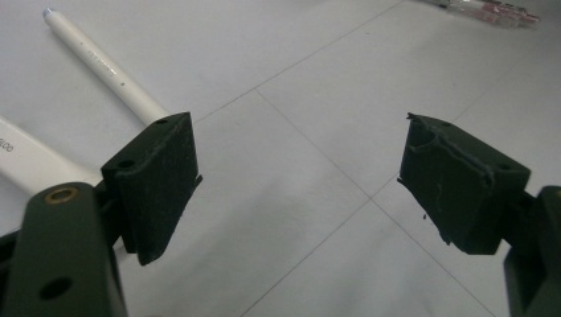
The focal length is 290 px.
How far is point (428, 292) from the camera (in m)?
0.12
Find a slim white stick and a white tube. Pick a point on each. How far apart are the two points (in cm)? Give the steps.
Slim white stick: pixel (135, 97), depth ≈ 15.4 cm
White tube: pixel (36, 168), depth ≈ 12.1 cm
Offset across the image ≈ 4.5 cm
Depth offset = 15.4 − 12.1 = 3.3 cm
Distance = √(offset across the image² + depth offset²) = √(4.5² + 3.3²) = 5.6 cm
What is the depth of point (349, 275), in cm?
12.2
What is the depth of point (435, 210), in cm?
8.9
